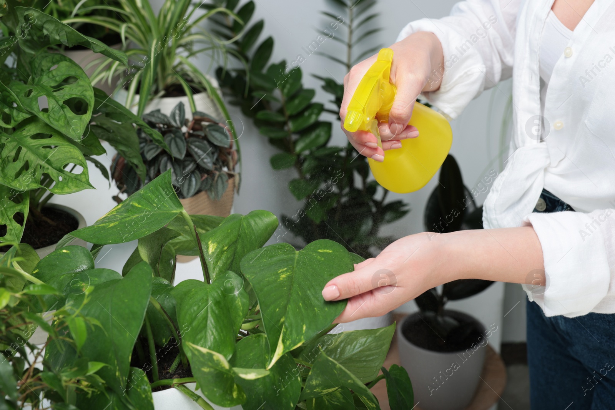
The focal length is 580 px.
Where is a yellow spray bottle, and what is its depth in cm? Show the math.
Pixel: (411, 150)
Edge pixels: (366, 73), (426, 182)
Size in the image = √((426 − 366)² + (182 − 73)²) = 124 px
Real size ≈ 16.5 cm
Distance = focal length × real size ÷ size in the image = 580 × 16.5 ÷ 124 = 77.2 cm
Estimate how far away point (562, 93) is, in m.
0.715
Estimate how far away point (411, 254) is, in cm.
57.5
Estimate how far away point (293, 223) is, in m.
0.824
